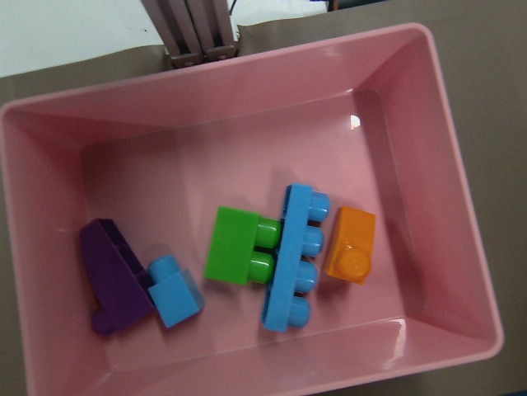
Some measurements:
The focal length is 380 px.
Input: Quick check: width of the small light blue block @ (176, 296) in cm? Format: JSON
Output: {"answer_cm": 3.7}
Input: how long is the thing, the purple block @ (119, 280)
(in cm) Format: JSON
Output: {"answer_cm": 9.9}
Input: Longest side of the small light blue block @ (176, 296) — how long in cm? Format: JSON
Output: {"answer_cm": 5.7}
